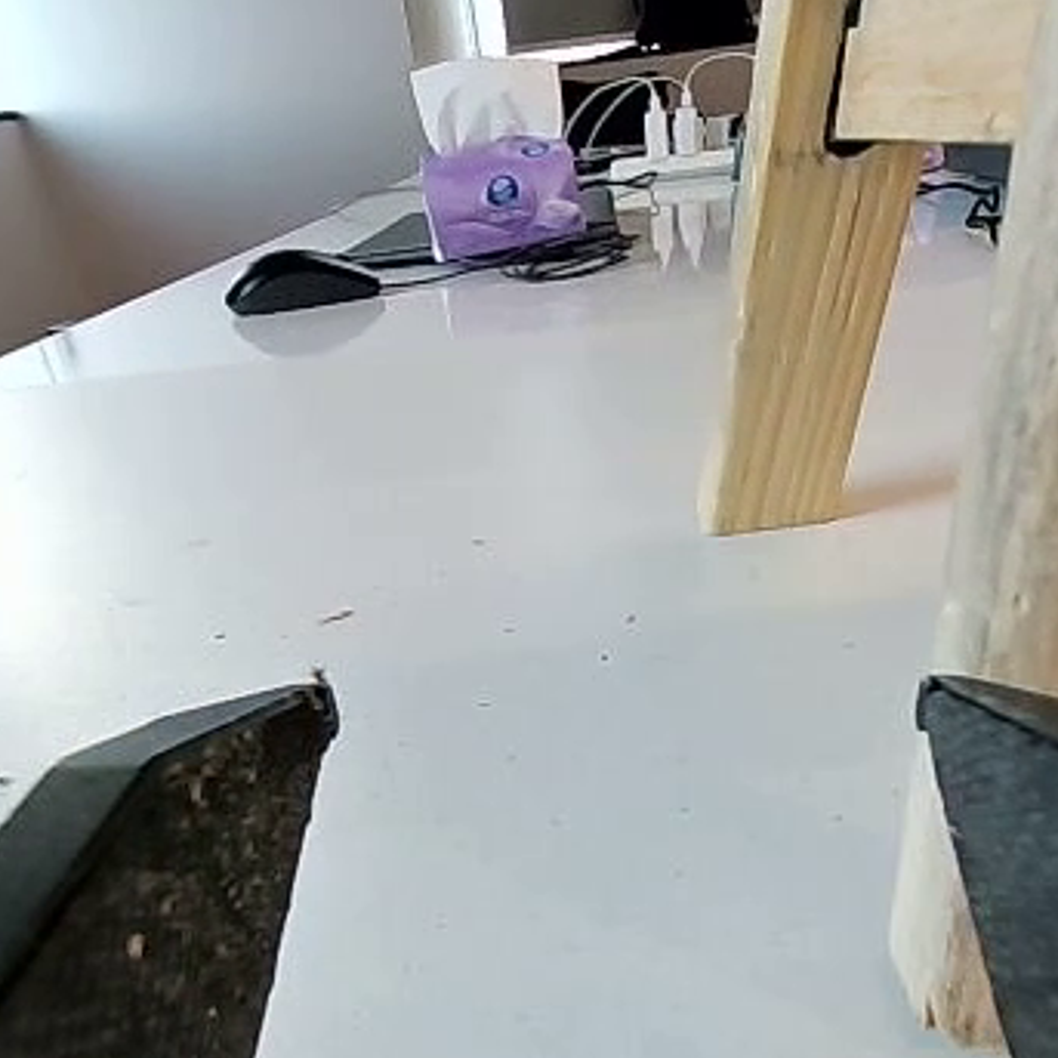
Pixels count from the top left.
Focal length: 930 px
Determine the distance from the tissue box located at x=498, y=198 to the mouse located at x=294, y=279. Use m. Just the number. 0.172
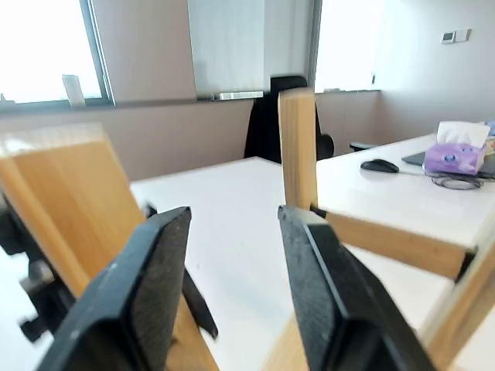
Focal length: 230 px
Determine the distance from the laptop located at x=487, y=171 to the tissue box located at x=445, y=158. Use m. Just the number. 0.094
